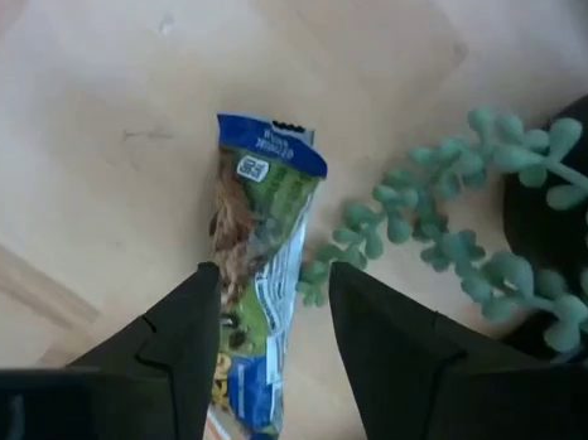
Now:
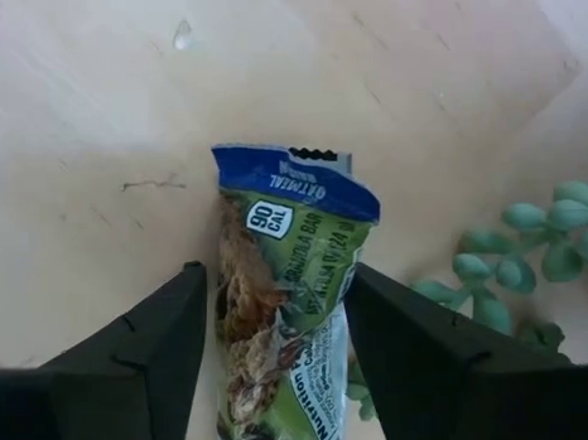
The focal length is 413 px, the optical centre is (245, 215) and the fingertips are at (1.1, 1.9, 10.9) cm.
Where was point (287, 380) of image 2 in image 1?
[252, 285]
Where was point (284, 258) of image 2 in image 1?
[260, 196]
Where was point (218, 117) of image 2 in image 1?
[195, 85]
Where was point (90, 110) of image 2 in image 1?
[98, 79]
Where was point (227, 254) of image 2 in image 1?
[220, 189]
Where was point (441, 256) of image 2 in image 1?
[364, 186]
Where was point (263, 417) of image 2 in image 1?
[233, 309]
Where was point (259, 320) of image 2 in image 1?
[238, 237]
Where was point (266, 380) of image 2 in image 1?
[238, 281]
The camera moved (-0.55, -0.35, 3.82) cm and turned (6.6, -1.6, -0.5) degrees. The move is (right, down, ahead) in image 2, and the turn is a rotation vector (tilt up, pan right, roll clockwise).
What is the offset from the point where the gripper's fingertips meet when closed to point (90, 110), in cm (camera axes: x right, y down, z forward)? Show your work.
Match in image 1: (98, 79)
Lens distortion: small
With the camera's turn undone = (98, 79) rotated by (-6.6, 1.6, 0.5) degrees = (116, 130)
Shift in x = 116 - 90 = 26 px
Pixels from centre = 116 - 245 = -129 px
Depth = (focal length * move right - pixels from centre * move ahead) / shift = (413 * (-0.55) - (-129) * 3.82) / 26 = (-227.15 - (-492.78)) / 26 = 265.63 / 26 = 10.2 cm
Right of the camera = (x - centre x) * depth / focal length = (90 - 245) * 10.2 / 413 = -3.8 cm
Down from the camera = (y - centre y) * depth / focal length = (110 - 215) * 10.2 / 413 = -2.6 cm
Offset = (right, down, depth) - fingertips = (-3.8, -2.6, 10.2) - (1.1, 1.9, 10.9) = (-4.9, -4.5, -0.7) cm
Between the fingers? no
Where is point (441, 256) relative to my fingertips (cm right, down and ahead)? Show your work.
Match in image 1: (364, 186)
Lens distortion: small
With the camera's turn undone = (364, 186) rotated by (-6.6, 1.6, 0.5) degrees = (376, 235)
Shift in x = 376 - 441 = -65 px
Pixels from centre = 376 - 245 = 131 px
Depth = (focal length * move right - pixels from centre * move ahead) / shift = (413 * (-0.55) - 131 * 3.82) / (-65) = (-227.15 - 500.42) / (-65) = -727.57 / (-65) = 11.2 cm
Right of the camera = (x - centre x) * depth / focal length = (441 - 245) * 11.2 / 413 = 5.3 cm
Down from the camera = (y - centre y) * depth / focal length = (256 - 215) * 11.2 / 413 = 1.1 cm
Offset = (right, down, depth) - fingertips = (5.3, 1.1, 11.2) - (1.1, 1.9, 10.9) = (4.2, -0.8, 0.3) cm
Between the fingers? maybe
